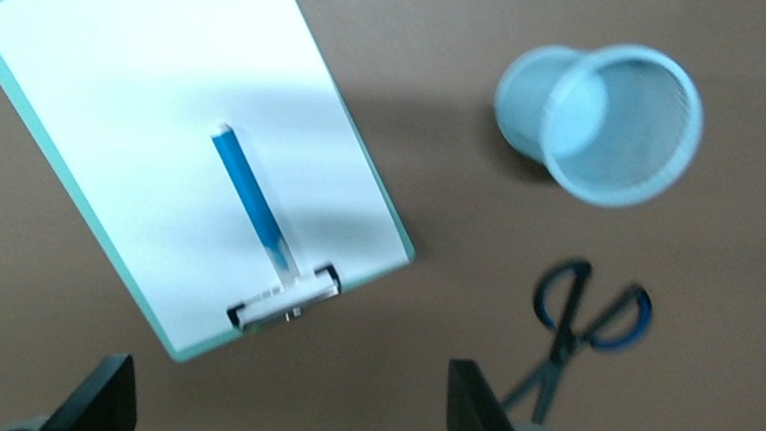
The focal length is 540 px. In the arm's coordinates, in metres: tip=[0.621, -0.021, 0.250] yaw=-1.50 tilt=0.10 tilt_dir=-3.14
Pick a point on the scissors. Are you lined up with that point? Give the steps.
Scissors: at (562, 342)
Where the gripper would land: (315, 185)
Error right in the image ≈ 0.203 m
Error up in the image ≈ -0.136 m
Image right, in the arm's axes = (cos(yaw), sin(yaw)) = (cos(-1.50), sin(-1.50)) = (0.071, -0.997)
Image up, in the arm's axes = (-sin(yaw), cos(yaw)) = (0.997, 0.071)
Move = error right × image right + error up × image up = 0.203 × (0.071, -0.997) + (-0.136) × (0.997, 0.071) = (-0.121, -0.212) m
New position = tip + move = (0.621, -0.021) + (-0.121, -0.212) = (0.500, -0.233) m
Length of the move = √((-0.121)² + (-0.212)²) = 0.244 m
Lined up (within 0.02 m)? 0.244 ≥ 0.02, so no
